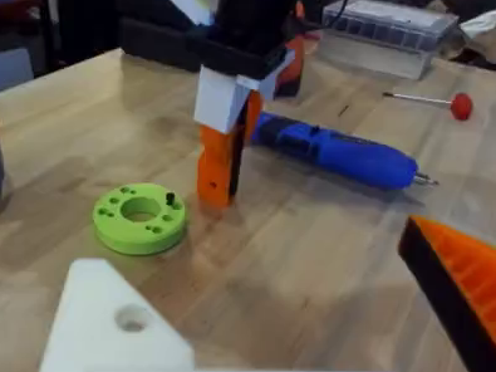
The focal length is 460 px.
Quick one: depth of the screwdriver at (347, 155)? Use cm.
Answer: 50.0 centimeters.
the lime-green disc how wide
Use cm.
Answer: 8.4 centimeters.
